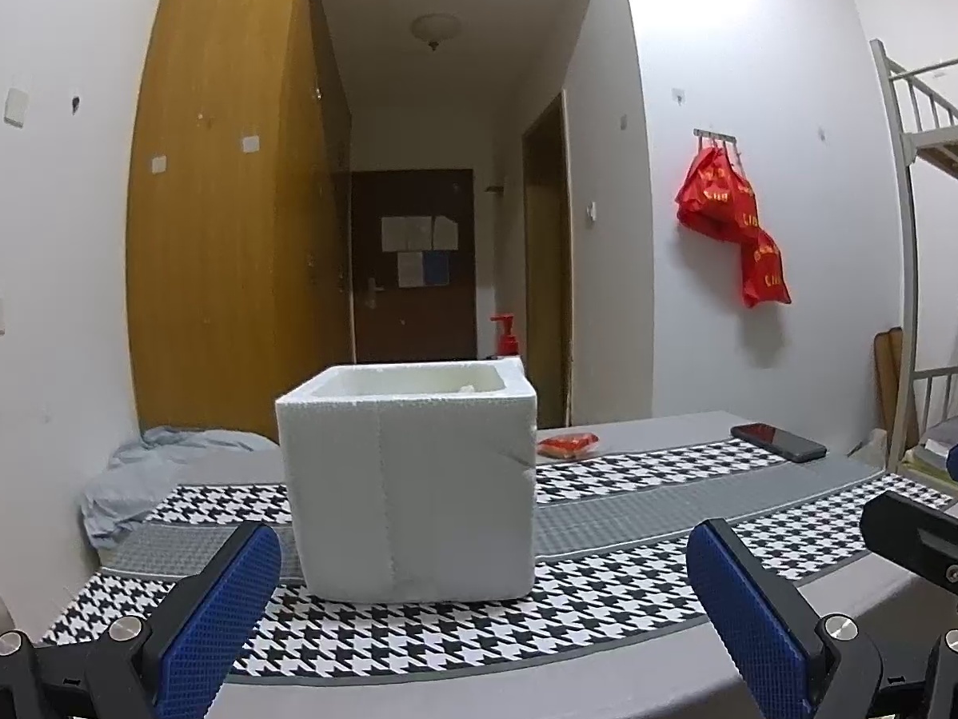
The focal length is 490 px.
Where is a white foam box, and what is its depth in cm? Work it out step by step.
Location: (409, 463)
Edge pixels: (288, 489), (533, 477)
Span in pixels = √((533 - 288)² + (489 - 477)²) = 245 px
True span ≈ 17.2 cm
Distance from the camera = focal length · true span / span in pixels = 490 · 17.2 / 245 = 34.4 cm
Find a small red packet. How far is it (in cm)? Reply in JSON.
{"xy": [573, 445], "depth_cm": 66.6}
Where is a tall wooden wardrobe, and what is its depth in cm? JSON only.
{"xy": [240, 145], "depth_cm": 138.7}
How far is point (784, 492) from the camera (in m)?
0.495
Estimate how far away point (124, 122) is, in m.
1.214
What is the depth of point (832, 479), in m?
0.509
